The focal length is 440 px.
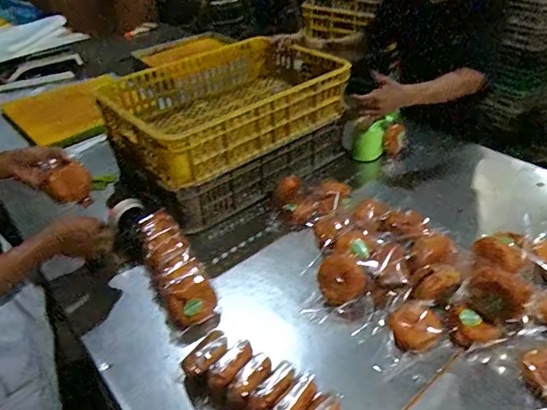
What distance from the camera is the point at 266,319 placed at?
0.89m

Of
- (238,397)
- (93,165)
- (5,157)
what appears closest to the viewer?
(238,397)

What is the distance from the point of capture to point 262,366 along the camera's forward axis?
724 mm

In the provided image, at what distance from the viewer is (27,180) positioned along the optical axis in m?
0.97

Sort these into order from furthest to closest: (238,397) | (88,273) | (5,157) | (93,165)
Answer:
(93,165) > (88,273) > (5,157) > (238,397)

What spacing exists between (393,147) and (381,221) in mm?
436

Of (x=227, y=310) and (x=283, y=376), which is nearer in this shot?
(x=283, y=376)

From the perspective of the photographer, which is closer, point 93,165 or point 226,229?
point 226,229

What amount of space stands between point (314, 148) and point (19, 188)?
775 mm

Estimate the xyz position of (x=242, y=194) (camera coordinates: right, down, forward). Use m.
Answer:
(-0.084, -0.027, 1.190)

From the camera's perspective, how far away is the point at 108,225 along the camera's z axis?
1.00 m

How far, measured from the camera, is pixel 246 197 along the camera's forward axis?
1198 millimetres

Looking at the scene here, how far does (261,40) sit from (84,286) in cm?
93.4

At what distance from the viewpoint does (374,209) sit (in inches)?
40.07

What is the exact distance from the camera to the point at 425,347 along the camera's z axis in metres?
0.80

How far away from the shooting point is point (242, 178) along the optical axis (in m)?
1.17

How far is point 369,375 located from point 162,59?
1096 mm

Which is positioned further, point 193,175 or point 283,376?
point 193,175

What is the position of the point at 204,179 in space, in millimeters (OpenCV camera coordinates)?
(-170, -64, 1087)

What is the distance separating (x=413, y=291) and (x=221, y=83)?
39.36 inches

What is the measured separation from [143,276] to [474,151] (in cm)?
101.7

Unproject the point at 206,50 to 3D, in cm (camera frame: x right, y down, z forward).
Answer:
(-22.2, -51.1, 144.5)

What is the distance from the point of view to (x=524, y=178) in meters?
1.23
